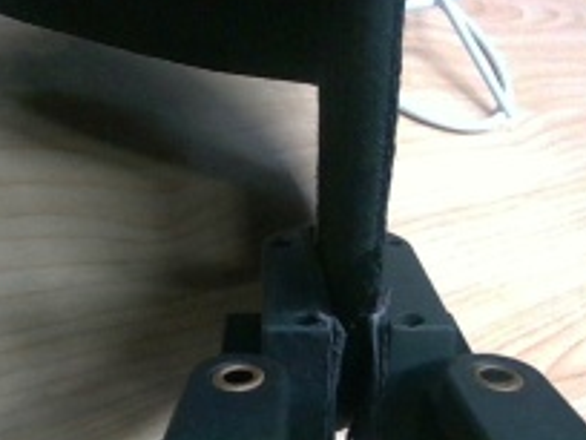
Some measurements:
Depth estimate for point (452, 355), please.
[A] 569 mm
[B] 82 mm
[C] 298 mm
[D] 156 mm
B
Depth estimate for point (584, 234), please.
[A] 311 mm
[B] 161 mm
A
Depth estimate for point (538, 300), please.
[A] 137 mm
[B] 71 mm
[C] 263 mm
C
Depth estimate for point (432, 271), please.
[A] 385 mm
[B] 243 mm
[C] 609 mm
B
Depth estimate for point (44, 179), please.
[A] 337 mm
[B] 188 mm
B
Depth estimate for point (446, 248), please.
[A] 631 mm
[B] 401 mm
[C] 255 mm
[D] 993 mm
C
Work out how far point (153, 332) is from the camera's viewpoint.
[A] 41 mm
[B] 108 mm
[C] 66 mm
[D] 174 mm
D
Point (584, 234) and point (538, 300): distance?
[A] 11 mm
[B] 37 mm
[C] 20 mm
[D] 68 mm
D
